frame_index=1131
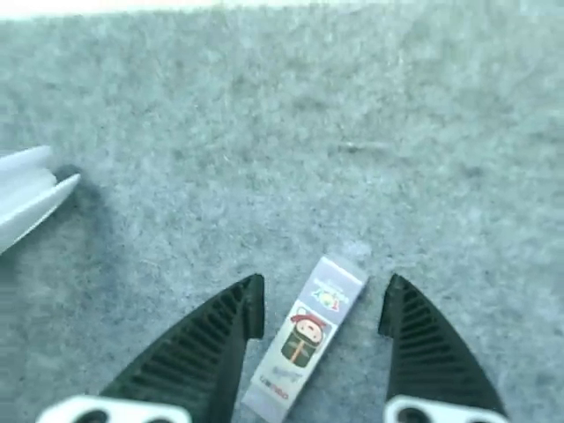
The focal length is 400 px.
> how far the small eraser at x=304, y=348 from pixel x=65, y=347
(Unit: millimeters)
116 mm
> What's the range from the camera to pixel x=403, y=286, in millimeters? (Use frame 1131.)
119 mm
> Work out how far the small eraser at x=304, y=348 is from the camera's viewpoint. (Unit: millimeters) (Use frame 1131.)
132 mm
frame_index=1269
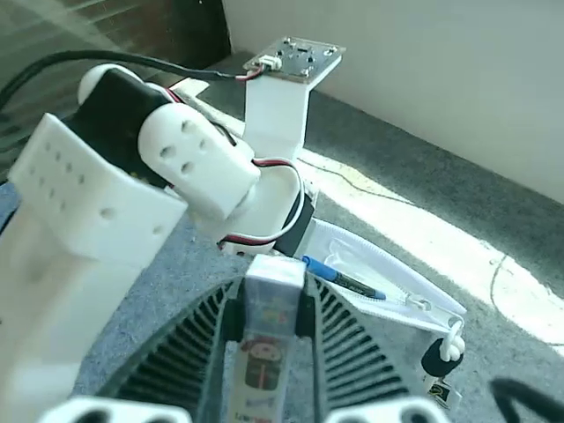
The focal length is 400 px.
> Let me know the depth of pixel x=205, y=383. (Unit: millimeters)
84 mm
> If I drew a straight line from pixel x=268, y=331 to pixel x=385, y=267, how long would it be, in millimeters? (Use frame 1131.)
50 mm
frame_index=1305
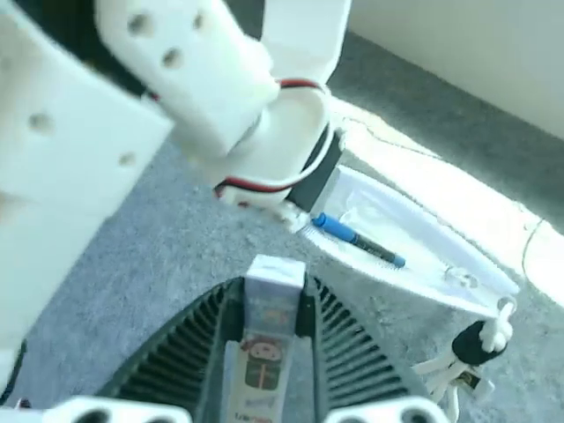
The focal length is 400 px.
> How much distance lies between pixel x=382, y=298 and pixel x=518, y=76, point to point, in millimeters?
296 mm
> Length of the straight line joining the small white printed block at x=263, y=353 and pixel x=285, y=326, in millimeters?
12 mm
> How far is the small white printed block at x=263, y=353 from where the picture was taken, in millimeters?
126 mm
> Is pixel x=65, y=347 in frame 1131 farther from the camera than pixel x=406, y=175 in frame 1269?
no
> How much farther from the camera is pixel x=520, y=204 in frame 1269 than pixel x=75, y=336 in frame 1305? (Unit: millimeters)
117 mm
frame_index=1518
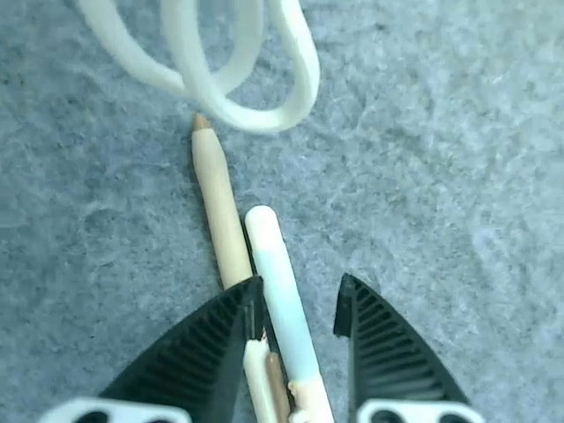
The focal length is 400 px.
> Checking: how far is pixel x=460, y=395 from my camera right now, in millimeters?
80 mm
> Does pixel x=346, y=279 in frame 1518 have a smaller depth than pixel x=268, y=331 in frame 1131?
yes
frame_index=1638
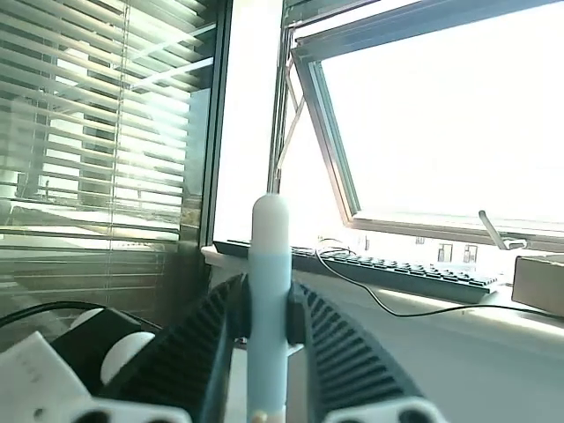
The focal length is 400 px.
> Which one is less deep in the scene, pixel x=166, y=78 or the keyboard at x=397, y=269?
the keyboard at x=397, y=269
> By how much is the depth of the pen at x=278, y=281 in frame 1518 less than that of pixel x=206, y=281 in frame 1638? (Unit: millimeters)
662 mm
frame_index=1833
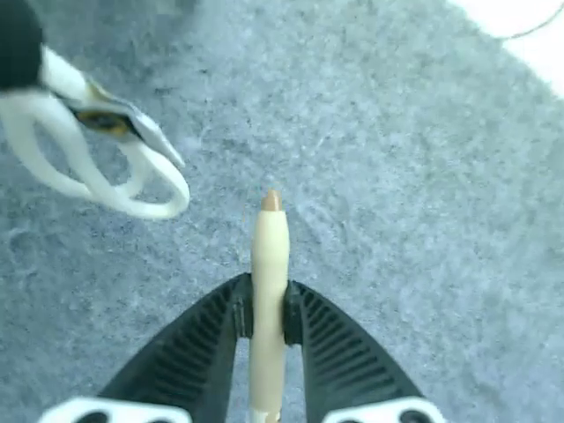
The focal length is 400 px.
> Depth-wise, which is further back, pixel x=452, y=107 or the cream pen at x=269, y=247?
pixel x=452, y=107
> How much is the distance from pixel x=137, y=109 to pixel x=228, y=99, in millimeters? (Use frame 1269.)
574 mm
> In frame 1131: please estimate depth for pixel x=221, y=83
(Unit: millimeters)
150 mm
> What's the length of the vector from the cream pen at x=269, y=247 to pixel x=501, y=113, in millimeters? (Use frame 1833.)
165 mm
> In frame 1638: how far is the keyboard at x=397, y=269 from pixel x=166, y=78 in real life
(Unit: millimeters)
552 mm
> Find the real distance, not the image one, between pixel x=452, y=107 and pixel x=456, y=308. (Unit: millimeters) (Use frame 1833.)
107 mm
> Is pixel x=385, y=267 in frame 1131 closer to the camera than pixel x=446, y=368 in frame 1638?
yes
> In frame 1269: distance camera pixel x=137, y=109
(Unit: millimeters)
129 mm
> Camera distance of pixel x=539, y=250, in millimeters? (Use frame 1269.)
439 mm
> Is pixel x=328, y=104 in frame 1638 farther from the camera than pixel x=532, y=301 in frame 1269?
yes
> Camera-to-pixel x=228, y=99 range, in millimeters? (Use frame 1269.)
678 mm
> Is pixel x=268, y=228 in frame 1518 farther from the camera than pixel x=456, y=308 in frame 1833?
no
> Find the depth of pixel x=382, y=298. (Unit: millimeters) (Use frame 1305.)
361 mm
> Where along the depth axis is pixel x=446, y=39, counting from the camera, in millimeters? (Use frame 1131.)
127 mm
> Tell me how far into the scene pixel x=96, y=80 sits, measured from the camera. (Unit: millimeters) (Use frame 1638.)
664 mm
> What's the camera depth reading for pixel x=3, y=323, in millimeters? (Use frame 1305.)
98 mm
